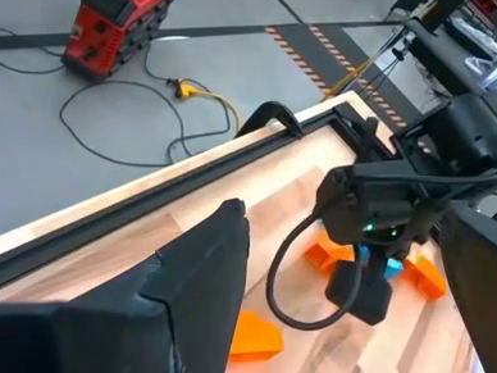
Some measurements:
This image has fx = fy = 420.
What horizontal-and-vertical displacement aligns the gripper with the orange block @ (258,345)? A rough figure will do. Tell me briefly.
Jog 6 centimetres left and 25 centimetres down.
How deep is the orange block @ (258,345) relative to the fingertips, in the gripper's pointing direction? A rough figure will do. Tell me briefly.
Something like 20 centimetres.
